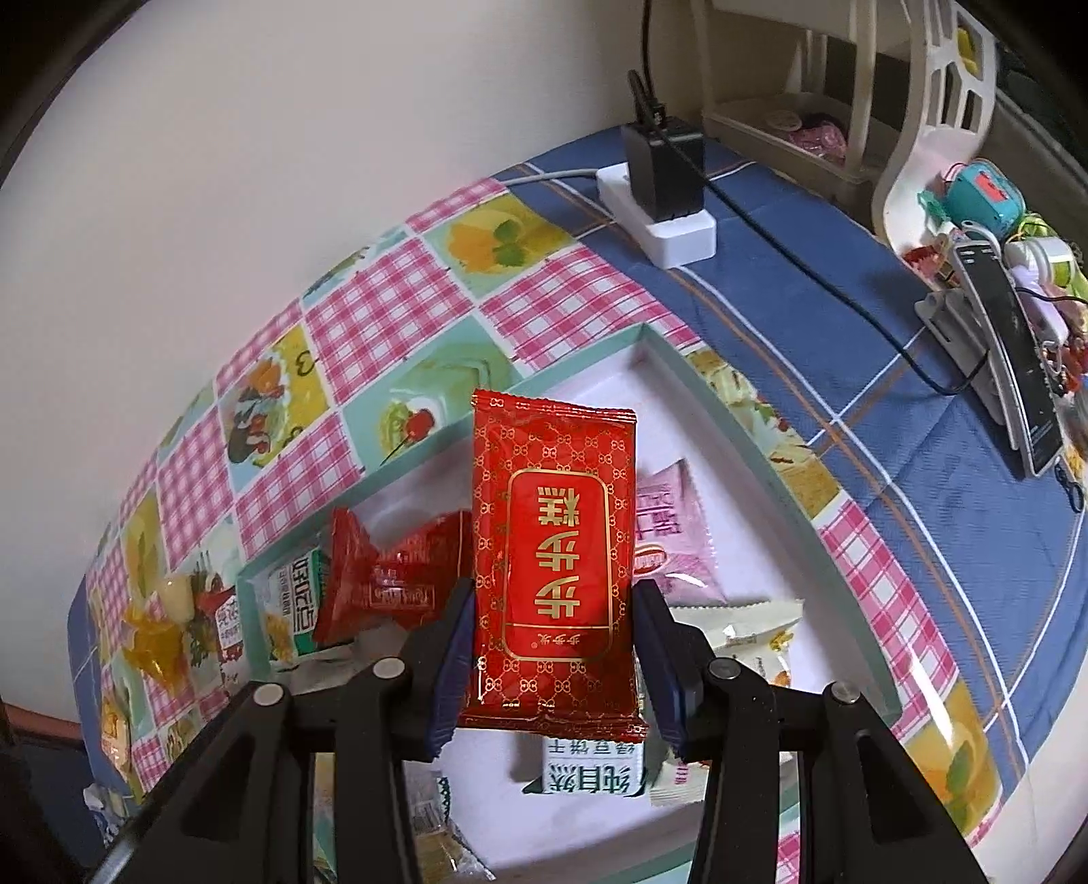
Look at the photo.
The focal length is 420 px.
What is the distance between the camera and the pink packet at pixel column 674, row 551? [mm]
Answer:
I'd estimate 155 millimeters.
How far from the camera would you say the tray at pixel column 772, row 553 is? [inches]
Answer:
I'd estimate 6.8 inches.
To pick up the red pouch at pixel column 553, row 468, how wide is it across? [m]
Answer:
Looks like 0.047 meters.
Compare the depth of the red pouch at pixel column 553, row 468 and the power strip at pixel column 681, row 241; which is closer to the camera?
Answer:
Pretty sure it's the red pouch.
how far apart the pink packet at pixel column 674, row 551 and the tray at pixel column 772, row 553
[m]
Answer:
It comes to 0.059 meters.
